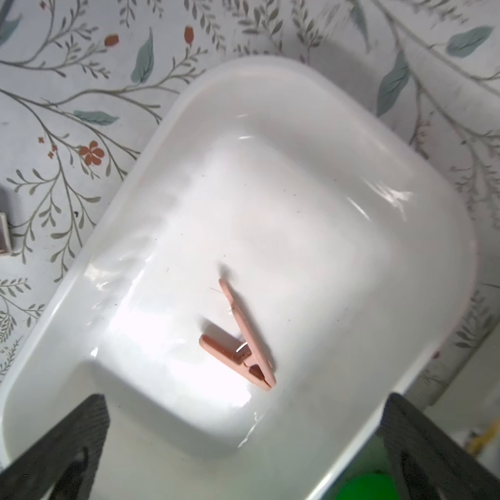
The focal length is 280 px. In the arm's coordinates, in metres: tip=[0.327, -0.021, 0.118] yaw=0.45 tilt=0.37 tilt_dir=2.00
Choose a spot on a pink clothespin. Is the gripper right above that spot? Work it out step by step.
Pink clothespin: at (247, 360)
Going straight down, the gripper lands at: (241, 317)
Offset right in the image ≈ 0.004 m
Offset up in the image ≈ -0.028 m
Image right, in the arm's axes = (cos(yaw), sin(yaw)) = (cos(0.45), sin(0.45)) = (0.900, 0.435)
Image up, in the arm's axes = (-sin(yaw), cos(yaw)) = (-0.435, 0.900)
Move = offset right · image right + offset up · image up = 0.004 · (0.900, 0.435) + (-0.028) · (-0.435, 0.900) = (0.016, -0.023) m
Target = tip + move = (0.327, -0.021) + (0.016, -0.023) = (0.343, -0.044) m
Distance to move = √(0.016² + (-0.023)²) = 0.028 m
Lined up (within 0.02 m)? 0.028 ≥ 0.02, so no
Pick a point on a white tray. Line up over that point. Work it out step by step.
White tray: at (275, 186)
Going straight down, the gripper lands at: (241, 317)
Offset right in the image ≈ 0.022 m
Offset up in the image ≈ 0.080 m
Image right, in the arm's axes = (cos(yaw), sin(yaw)) = (cos(0.45), sin(0.45)) = (0.900, 0.435)
Image up, in the arm's axes = (-sin(yaw), cos(yaw)) = (-0.435, 0.900)
Move = offset right · image right + offset up · image up = 0.022 · (0.900, 0.435) + 0.080 · (-0.435, 0.900) = (-0.015, 0.082) m
Target = tip + move = (0.327, -0.021) + (-0.015, 0.082) = (0.312, 0.061) m
Distance to move = √((-0.015)² + 0.082²) = 0.083 m
Lined up to begin with (within 0.02 m)? 0.083 ≥ 0.02, so no
